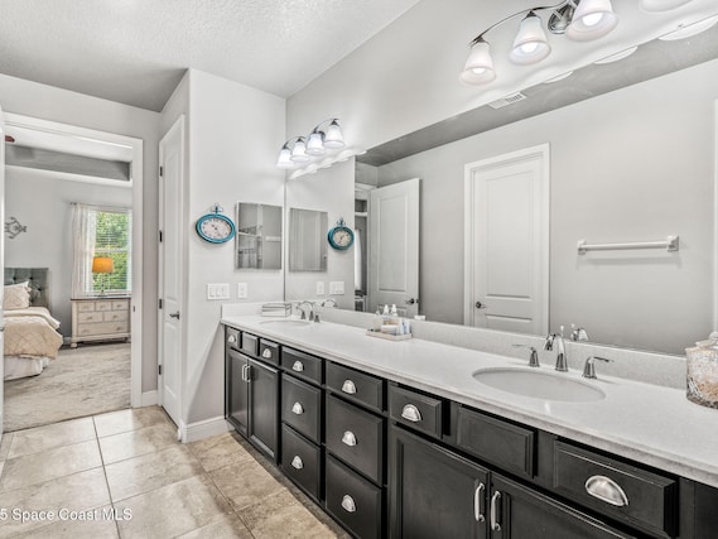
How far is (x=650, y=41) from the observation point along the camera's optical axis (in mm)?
1287

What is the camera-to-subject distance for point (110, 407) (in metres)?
3.44

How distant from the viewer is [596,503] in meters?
0.90

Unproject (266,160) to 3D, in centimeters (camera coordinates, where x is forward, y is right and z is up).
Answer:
(321, -76, 90)

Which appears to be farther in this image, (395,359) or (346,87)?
(346,87)

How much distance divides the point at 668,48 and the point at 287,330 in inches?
84.0

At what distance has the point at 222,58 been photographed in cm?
271

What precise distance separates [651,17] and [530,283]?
1.00m

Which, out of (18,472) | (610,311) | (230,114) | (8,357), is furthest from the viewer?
(8,357)

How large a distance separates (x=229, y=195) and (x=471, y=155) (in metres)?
1.92

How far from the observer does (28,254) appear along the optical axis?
5.93 meters

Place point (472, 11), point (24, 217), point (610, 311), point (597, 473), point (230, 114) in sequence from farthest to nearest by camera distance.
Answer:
point (24, 217) > point (230, 114) > point (472, 11) > point (610, 311) > point (597, 473)

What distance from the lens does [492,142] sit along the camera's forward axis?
1.75m

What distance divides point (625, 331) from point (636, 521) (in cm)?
68

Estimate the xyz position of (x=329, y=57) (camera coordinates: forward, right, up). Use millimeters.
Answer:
(2722, -201, 1487)

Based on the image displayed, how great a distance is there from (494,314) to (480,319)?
7 cm

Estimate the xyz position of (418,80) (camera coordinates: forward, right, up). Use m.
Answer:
(2.15, 0.33, 1.05)

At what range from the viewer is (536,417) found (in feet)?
3.29

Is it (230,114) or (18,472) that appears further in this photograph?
(230,114)

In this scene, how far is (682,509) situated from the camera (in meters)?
0.79

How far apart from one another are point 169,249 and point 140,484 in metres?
1.75

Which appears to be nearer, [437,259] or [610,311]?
[610,311]

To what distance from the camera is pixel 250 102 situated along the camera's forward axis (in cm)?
312
